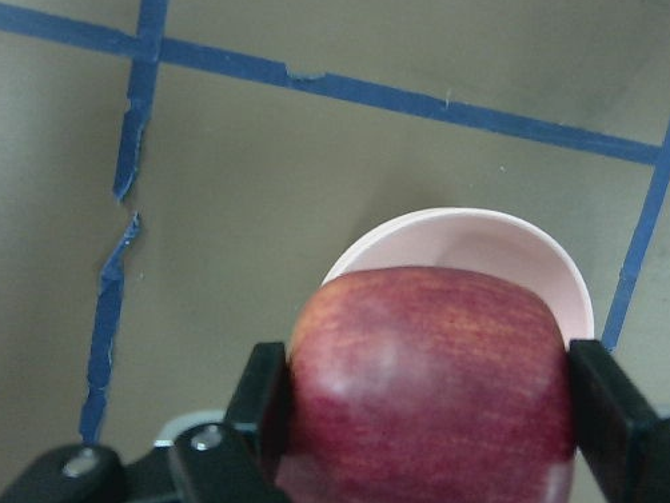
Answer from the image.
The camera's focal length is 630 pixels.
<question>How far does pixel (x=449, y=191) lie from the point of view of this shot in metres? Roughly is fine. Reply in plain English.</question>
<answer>Maybe 0.28 m.</answer>
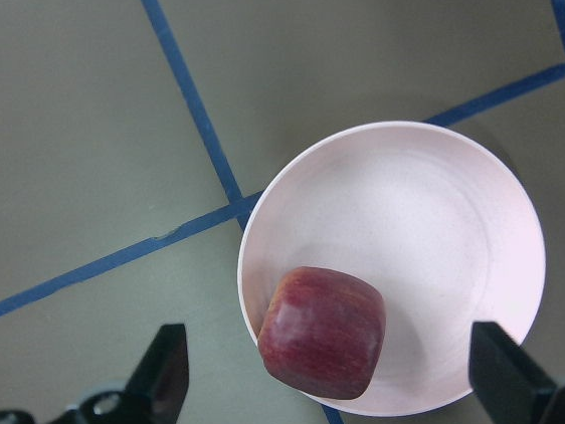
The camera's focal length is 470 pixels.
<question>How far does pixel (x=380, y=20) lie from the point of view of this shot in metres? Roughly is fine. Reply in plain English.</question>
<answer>Maybe 0.30 m.</answer>
